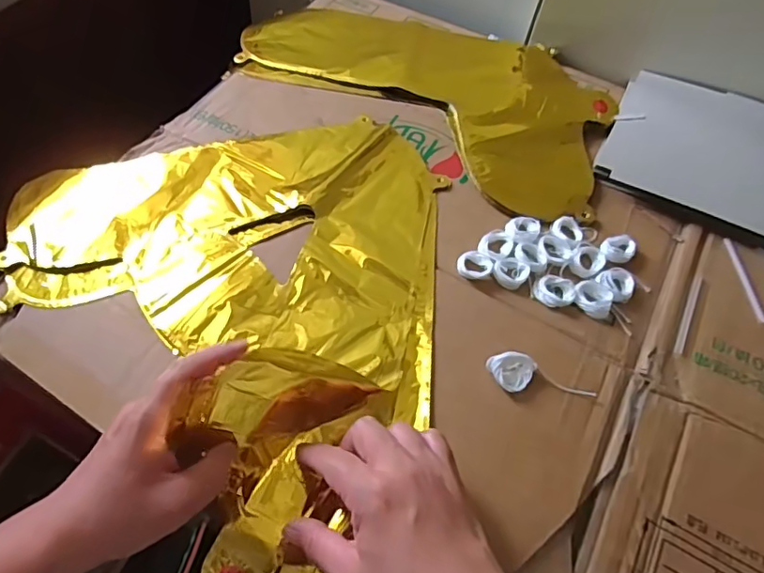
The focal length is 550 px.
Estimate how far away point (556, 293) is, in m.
0.444
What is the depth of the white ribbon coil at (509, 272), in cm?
45.6
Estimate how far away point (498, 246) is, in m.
0.469
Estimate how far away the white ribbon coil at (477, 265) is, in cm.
46.0
